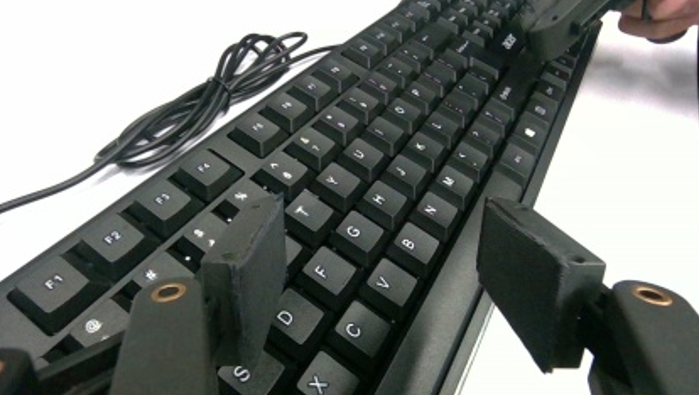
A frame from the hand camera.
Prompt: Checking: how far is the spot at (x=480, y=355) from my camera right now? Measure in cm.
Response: 13.2

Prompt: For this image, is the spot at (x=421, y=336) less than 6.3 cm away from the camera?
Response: no

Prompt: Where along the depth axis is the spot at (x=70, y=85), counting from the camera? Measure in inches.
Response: 7.1

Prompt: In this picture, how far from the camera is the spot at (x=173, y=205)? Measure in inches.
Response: 4.9

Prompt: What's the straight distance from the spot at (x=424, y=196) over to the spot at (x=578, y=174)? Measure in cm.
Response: 11.0

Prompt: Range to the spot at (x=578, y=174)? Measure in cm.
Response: 20.3

